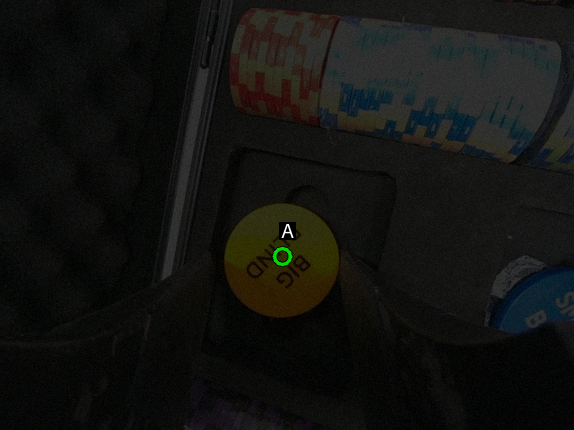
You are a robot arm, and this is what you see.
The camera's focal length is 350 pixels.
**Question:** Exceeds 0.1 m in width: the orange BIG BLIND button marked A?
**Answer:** No

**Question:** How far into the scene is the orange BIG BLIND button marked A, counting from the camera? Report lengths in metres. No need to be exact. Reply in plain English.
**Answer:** The distance from the camera to the orange BIG BLIND button marked A is 0.14 m.

